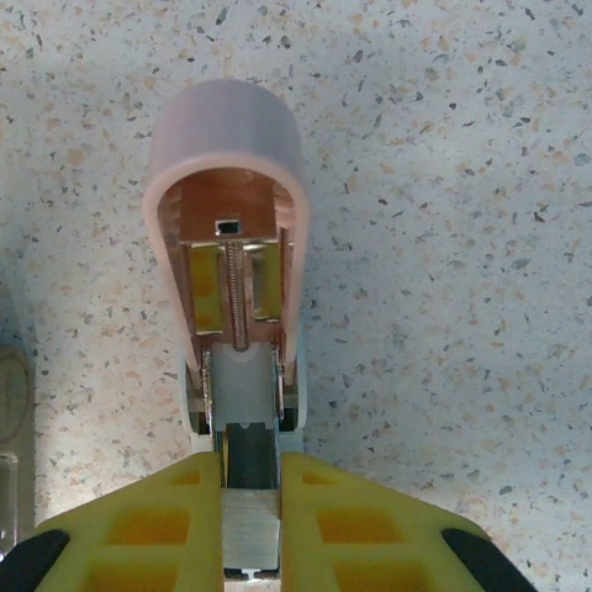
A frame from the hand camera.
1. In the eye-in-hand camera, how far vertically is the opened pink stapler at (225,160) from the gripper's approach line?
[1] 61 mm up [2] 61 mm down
1
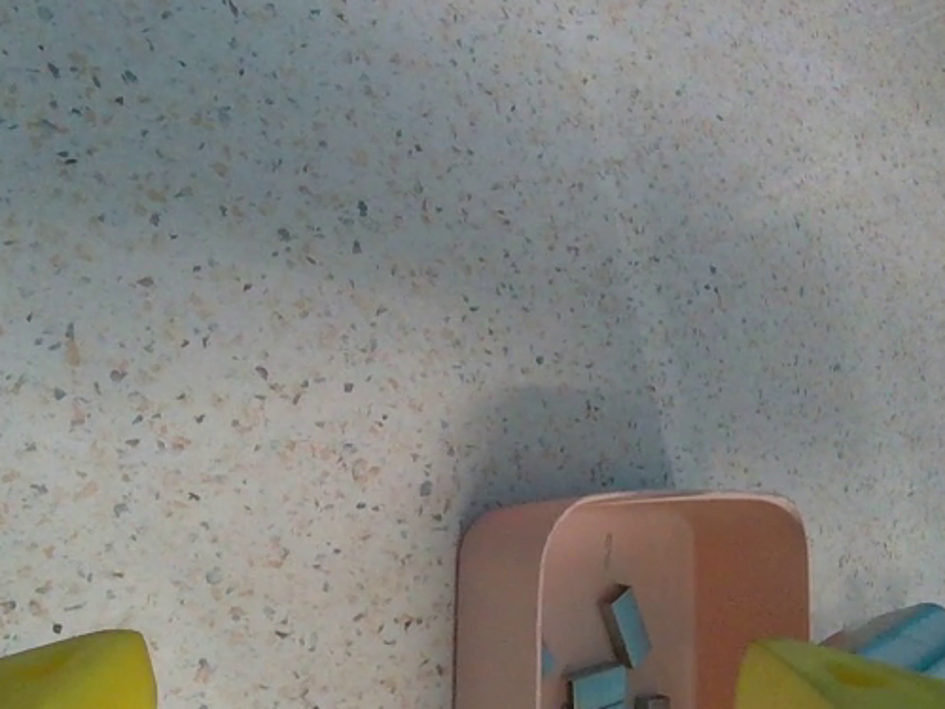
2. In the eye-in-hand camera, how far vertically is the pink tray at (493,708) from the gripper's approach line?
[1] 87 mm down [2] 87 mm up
1
